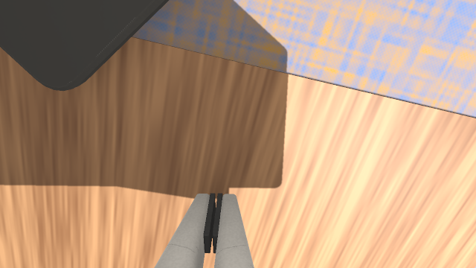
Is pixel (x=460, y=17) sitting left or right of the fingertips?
From what I can see, right.
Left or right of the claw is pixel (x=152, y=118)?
Left for pixel (x=152, y=118).
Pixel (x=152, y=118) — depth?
Roughly 109 millimetres.
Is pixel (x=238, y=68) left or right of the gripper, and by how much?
Should be 9 millimetres right.
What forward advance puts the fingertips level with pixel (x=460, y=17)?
Around 9 millimetres to go.
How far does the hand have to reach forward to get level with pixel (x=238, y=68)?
Pixel (x=238, y=68): 7 millimetres.
